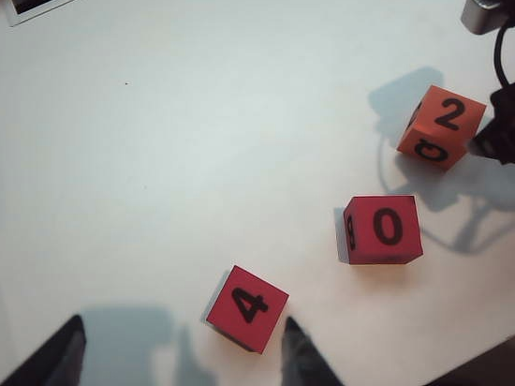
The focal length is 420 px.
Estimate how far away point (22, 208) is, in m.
0.449
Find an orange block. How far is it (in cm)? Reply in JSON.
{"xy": [445, 119], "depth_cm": 38.7}
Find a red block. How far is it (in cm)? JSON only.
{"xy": [245, 311], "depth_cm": 34.2}
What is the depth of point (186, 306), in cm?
39.6
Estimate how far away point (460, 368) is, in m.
0.355
